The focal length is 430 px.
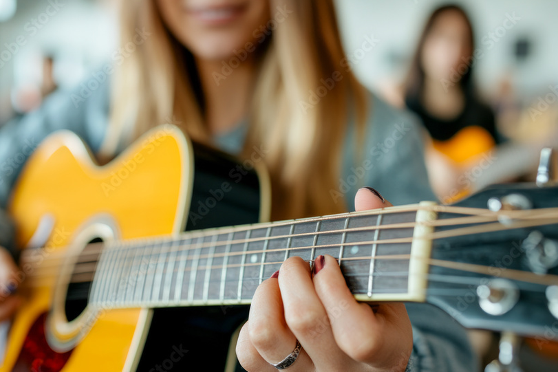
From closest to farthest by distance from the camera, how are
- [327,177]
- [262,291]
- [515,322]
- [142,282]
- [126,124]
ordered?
1. [515,322]
2. [262,291]
3. [142,282]
4. [327,177]
5. [126,124]

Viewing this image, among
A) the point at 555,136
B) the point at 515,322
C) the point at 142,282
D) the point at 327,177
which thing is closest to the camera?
the point at 515,322

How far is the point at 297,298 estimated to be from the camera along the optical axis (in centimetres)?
34

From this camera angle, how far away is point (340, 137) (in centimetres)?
82

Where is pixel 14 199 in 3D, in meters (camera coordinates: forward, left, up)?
(0.94, 0.57, -0.03)

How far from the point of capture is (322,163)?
0.79m

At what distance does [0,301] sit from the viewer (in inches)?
29.5

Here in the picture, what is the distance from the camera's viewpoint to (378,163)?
31.9 inches

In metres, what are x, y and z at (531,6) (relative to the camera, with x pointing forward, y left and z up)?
(2.57, -1.55, 1.10)

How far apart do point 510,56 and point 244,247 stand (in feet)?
8.78

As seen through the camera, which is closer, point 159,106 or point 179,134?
point 179,134

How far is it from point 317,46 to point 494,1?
2298 mm

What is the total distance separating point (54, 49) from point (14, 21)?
30 centimetres

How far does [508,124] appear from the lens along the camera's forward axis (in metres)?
2.39

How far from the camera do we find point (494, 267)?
0.26 meters

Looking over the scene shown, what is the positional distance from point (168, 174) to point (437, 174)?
1502mm

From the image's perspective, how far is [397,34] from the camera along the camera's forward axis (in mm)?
2655

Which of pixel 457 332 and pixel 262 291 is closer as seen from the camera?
pixel 262 291

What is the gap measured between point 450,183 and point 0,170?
1586 mm

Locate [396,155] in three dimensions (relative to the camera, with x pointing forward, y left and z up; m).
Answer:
(0.81, -0.22, 0.06)

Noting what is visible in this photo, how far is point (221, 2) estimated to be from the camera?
2.66 ft

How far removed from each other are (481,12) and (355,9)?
774 mm
